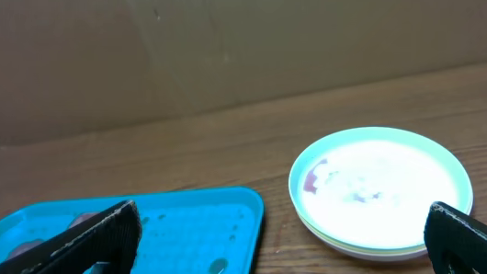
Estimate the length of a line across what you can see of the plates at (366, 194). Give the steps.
True size ≈ 18.0 cm
Edges: (290, 194), (471, 194)
Apparent size = 471 - 290 = 181 px
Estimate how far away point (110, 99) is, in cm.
68.7
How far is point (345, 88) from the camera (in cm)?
62.1
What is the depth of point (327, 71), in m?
0.61
